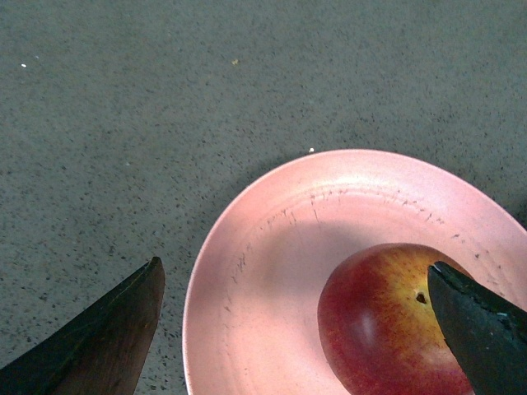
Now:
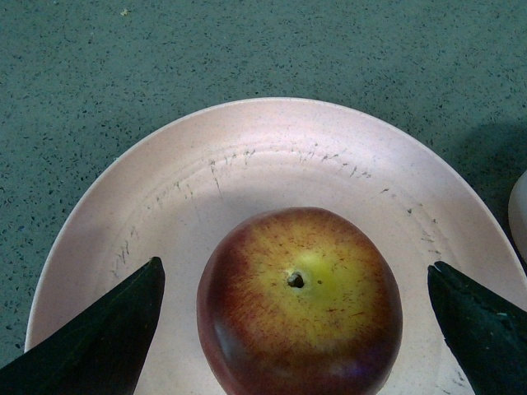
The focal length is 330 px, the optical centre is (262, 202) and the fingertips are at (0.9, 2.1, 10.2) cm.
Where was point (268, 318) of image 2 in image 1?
[406, 322]
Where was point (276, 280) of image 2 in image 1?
[409, 295]
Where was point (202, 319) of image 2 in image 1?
[338, 320]
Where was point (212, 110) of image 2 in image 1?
[321, 155]
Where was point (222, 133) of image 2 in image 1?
[324, 174]
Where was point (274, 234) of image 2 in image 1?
[403, 261]
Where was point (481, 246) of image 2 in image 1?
out of view
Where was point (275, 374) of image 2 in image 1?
[411, 363]
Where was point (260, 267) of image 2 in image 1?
[396, 284]
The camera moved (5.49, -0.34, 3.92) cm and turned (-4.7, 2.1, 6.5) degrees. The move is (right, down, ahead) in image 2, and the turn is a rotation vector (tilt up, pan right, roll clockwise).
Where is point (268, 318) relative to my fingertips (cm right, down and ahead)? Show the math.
Same point in image 1: (406, 322)
Lens distortion: small
Corrected for the turn = (406, 322) rotated by (4.7, -2.1, -6.5) degrees = (399, 275)
Disparity in x = 399 - 268 = 131 px
Pixels from centre = 399 - 262 = 137 px
Depth = (focal length * move right - pixels from centre * move ahead) / disparity = (330 * 5.49 - 137 * 3.92) / 131 = (1811.7 - 537.04) / 131 = 1274.66 / 131 = 9.7 cm
Right of the camera = (x - centre x) * depth / focal length = (268 - 262) * 9.7 / 330 = 0.2 cm
Down from the camera = (y - centre y) * depth / focal length = (318 - 202) * 9.7 / 330 = 3.4 cm
From the fingertips = (right, down, depth) - fingertips = (0.2, 3.4, 9.7) - (0.9, 2.1, 10.2) = (-0.7, 1.3, -0.5) cm
Would the fingertips close on that exact spot? yes
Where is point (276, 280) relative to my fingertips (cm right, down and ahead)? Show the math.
Same point in image 1: (409, 295)
Lens distortion: small
Corrected for the turn = (409, 295) rotated by (4.7, -2.1, -6.5) degrees = (400, 249)
Disparity in x = 400 - 276 = 124 px
Pixels from centre = 400 - 262 = 138 px
Depth = (focal length * move right - pixels from centre * move ahead) / disparity = (330 * 5.49 - 138 * 3.92) / 124 = (1811.7 - 540.96) / 124 = 1270.74 / 124 = 10.2 cm
Right of the camera = (x - centre x) * depth / focal length = (276 - 262) * 10.2 / 330 = 0.4 cm
Down from the camera = (y - centre y) * depth / focal length = (280 - 202) * 10.2 / 330 = 2.4 cm
From the fingertips = (right, down, depth) - fingertips = (0.4, 2.4, 10.2) - (0.9, 2.1, 10.2) = (-0.5, 0.3, 0.0) cm
Would the fingertips close on that exact spot? yes
